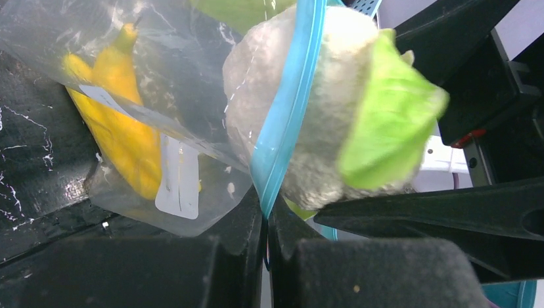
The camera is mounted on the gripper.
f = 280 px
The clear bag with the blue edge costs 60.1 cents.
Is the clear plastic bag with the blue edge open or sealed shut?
It looks open
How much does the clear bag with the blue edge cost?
60.1 cents
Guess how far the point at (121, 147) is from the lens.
Somewhere near 31.4 centimetres.
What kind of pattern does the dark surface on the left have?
It is black with thin, irregular white veins, like marble.
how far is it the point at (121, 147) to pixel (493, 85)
Just about 32.9 centimetres.
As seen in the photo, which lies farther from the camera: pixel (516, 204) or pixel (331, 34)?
The farther one is pixel (331, 34).
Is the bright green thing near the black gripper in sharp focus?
No, the green thing looks blurry.
